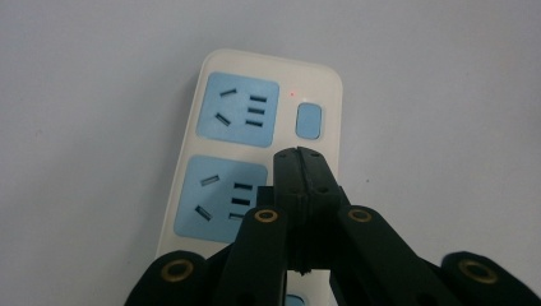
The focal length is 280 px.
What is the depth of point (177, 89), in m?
0.160
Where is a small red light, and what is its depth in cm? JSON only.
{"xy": [292, 93], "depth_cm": 13.3}
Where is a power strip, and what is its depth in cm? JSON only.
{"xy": [255, 134], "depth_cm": 12.5}
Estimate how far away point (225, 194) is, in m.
0.116
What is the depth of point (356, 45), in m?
0.182
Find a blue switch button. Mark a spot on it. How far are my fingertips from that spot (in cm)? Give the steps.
Where the fingertips would meet: at (294, 171), depth: about 11.4 cm
Blue switch button: at (309, 119), depth: about 13.0 cm
Forward = object depth - fingertip depth = 13.0 - 11.4 = 1.6 cm
Right of the fingertips: about 0.9 cm
Down from the fingertips: about -2.3 cm
Total distance = sqrt(forward^2 + right^2 + down^2) = sqrt(1.6^2 + 0.9^2 + (-2.3)^2) = 2.9 cm
